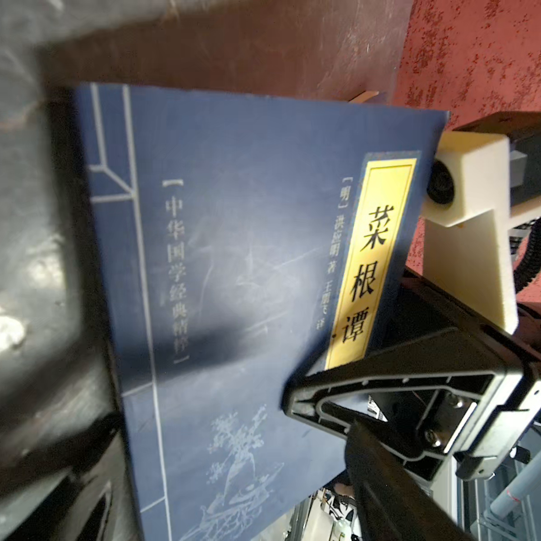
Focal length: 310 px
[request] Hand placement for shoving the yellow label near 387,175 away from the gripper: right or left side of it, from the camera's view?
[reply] Left
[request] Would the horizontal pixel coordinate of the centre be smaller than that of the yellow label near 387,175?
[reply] Yes
